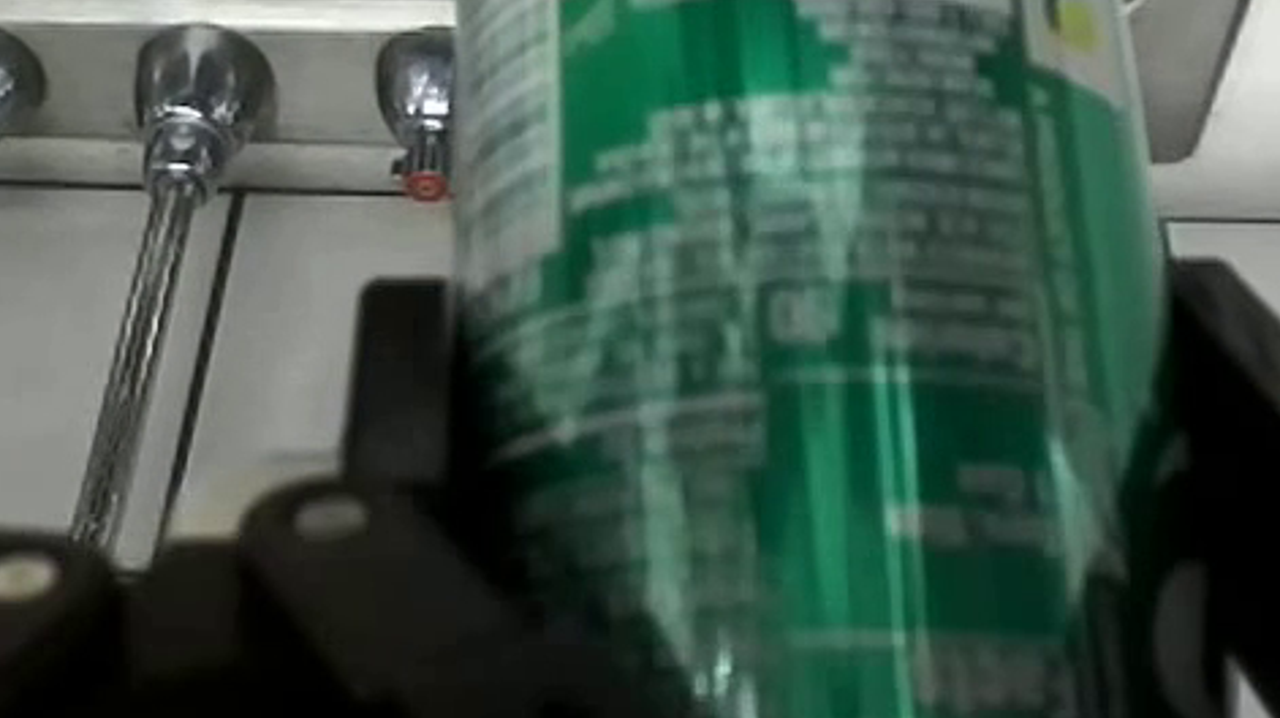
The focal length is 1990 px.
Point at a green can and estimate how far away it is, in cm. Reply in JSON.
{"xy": [808, 270], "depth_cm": 13.7}
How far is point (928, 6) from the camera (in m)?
0.147
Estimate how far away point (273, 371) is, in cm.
81.6
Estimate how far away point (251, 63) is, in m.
0.815
